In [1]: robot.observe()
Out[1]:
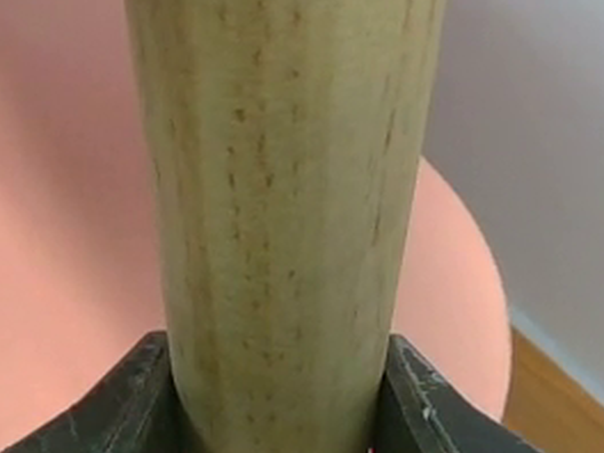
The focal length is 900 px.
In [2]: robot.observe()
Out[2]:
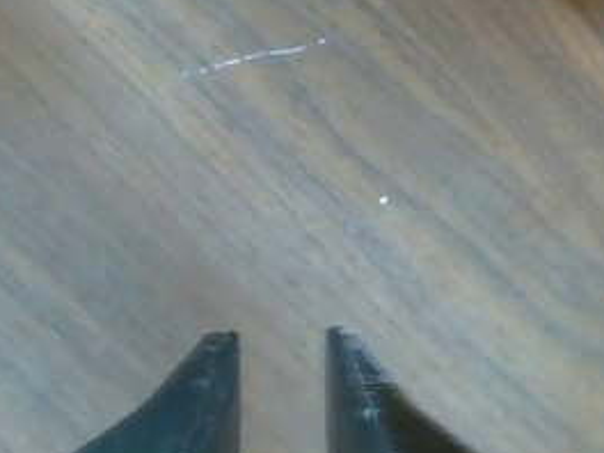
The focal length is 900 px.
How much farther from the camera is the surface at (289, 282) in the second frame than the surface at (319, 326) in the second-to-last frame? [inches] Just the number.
6.7
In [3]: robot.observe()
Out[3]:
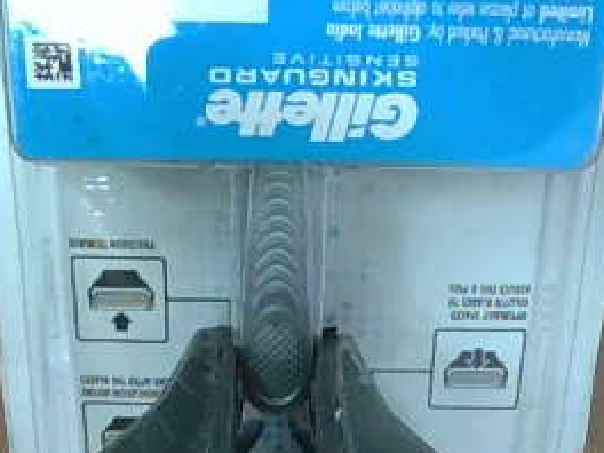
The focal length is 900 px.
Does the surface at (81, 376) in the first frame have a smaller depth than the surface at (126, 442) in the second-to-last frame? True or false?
False
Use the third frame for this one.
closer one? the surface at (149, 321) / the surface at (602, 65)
surface at (602, 65)
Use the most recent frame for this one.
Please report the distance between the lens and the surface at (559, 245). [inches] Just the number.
5.8
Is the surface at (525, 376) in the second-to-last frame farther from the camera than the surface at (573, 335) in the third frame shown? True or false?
True
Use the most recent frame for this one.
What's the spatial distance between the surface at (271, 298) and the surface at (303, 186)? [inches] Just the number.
0.8
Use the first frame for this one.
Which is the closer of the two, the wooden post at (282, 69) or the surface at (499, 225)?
wooden post at (282, 69)
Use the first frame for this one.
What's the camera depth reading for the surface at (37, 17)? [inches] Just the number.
11.0
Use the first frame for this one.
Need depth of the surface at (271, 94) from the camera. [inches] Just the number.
3.3
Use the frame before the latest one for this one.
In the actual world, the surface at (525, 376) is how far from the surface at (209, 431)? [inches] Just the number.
7.8
